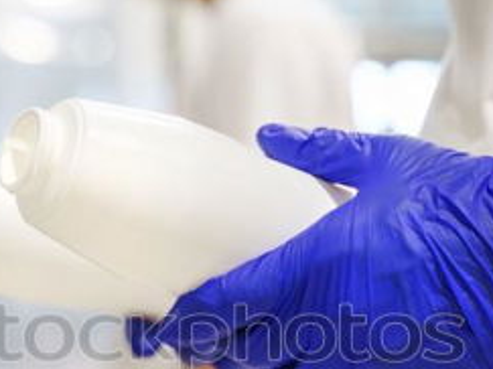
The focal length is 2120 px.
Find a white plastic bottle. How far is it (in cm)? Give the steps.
Position in the image: (153, 193)
Edge pixels: (3, 161), (331, 209)
Size in pixels = sqrt((331 - 3)^2 + (209 - 161)^2) = 331 px
Physical size: about 16.9 cm
Depth = focal length * physical size / size in pixels = 2120 * 16.9 / 331 = 108.2 cm
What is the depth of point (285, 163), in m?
1.123
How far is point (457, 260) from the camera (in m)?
1.047
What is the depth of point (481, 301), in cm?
104.7
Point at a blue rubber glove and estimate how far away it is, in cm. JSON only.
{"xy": [388, 280], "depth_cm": 105.2}
